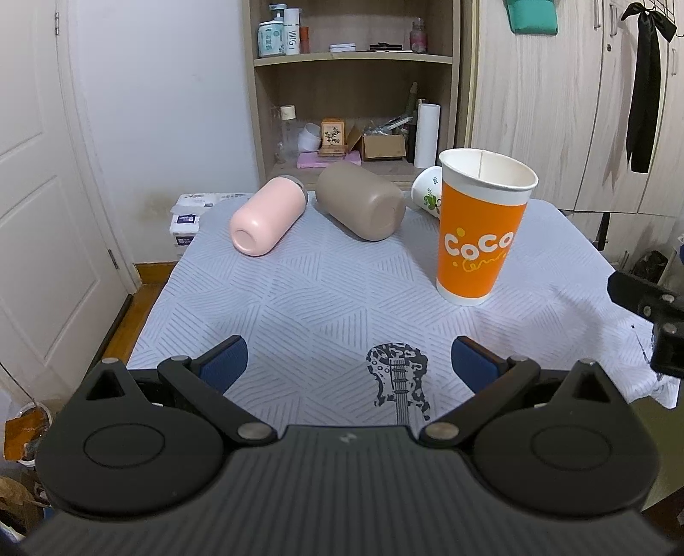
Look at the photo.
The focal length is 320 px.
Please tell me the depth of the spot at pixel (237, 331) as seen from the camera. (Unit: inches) Approximately 10.4 inches.
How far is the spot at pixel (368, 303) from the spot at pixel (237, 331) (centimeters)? Approximately 12.0 centimeters.
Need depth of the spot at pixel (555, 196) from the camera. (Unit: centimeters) Approximately 70.2 centimeters.
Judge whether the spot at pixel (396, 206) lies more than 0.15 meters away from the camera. Yes.
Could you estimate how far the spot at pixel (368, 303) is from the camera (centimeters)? Approximately 29.1 centimeters.
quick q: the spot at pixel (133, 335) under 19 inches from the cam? No.
